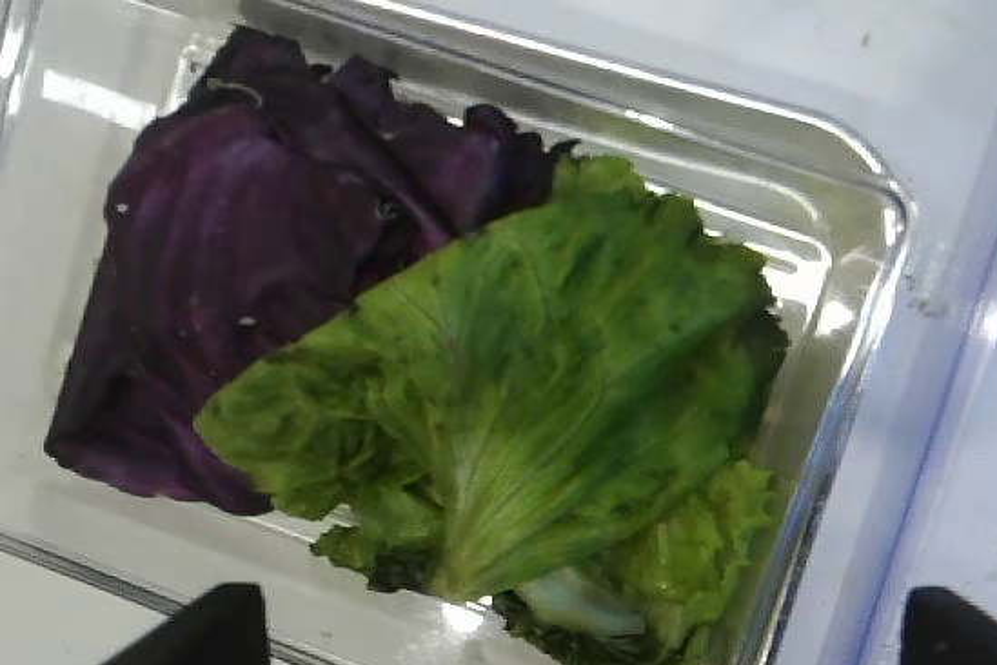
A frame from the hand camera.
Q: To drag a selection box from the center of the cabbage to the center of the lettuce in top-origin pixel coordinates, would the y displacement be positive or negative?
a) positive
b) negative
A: a)
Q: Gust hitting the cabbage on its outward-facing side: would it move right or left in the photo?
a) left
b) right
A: b)
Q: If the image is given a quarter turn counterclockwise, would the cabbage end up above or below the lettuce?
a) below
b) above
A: a)
